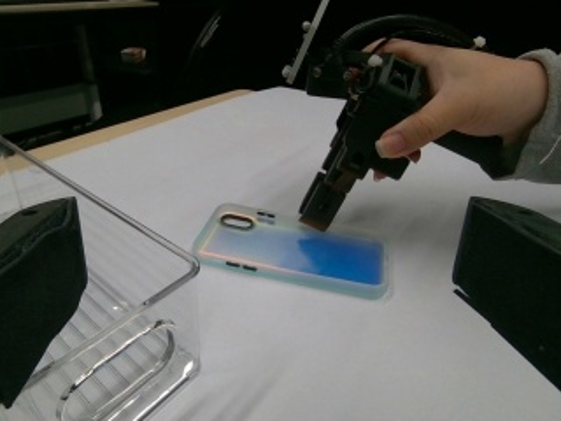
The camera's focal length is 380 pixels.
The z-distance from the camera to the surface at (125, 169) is 16.3 in.
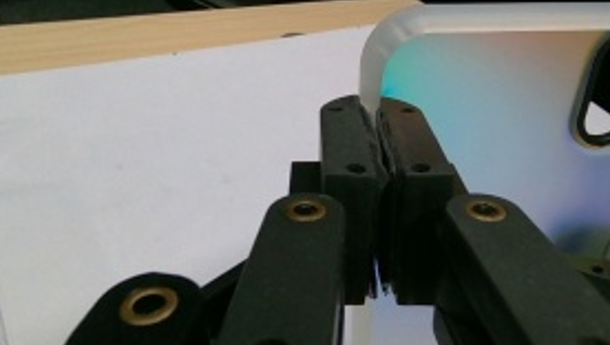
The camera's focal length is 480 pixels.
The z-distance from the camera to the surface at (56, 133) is 12.1 in.
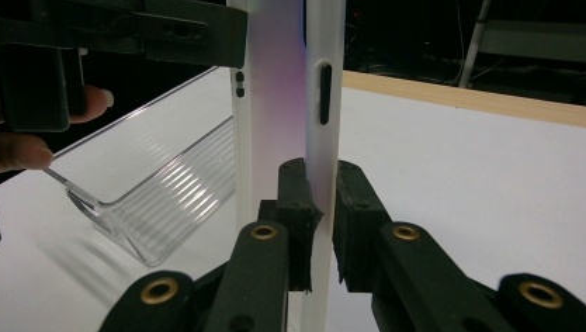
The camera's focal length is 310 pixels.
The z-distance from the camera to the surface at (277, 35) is 5.6 in.
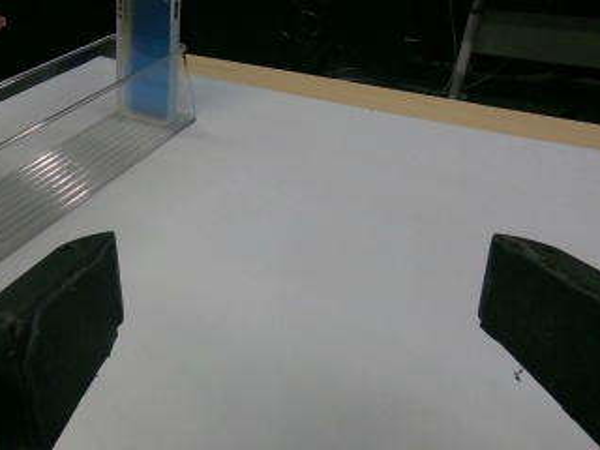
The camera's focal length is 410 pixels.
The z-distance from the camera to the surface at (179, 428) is 7.4 in.
